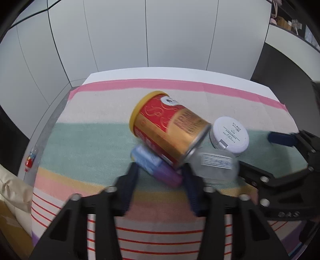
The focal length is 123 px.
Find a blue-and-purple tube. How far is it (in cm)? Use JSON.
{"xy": [156, 166], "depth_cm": 10.9}
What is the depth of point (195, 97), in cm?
19.3
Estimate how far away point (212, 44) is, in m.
0.642
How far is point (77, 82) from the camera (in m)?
1.005
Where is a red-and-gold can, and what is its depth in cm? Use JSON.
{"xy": [170, 130], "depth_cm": 9.5}
